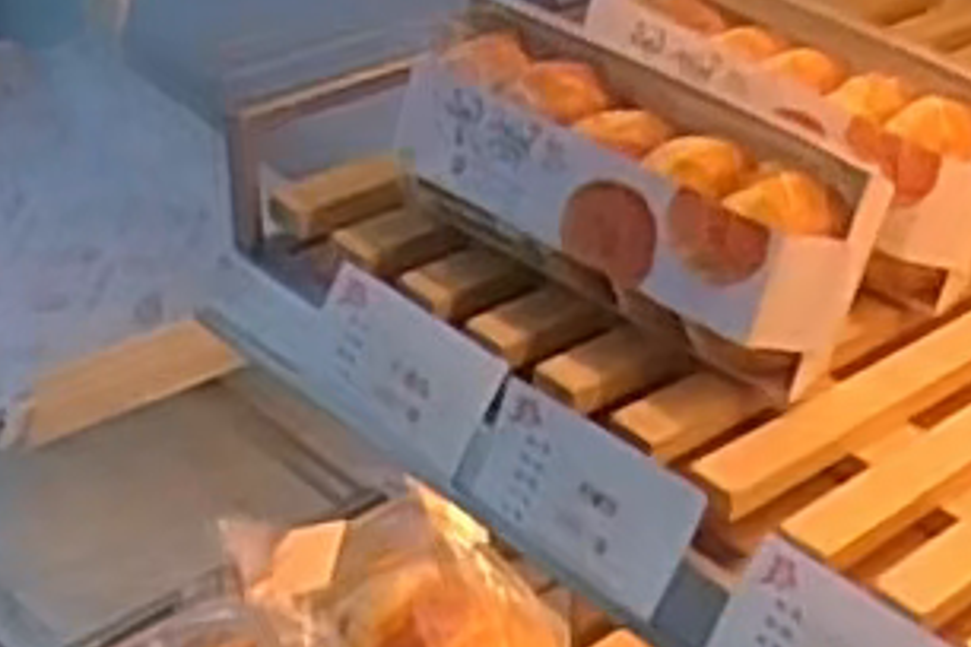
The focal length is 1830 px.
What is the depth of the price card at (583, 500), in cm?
62.8
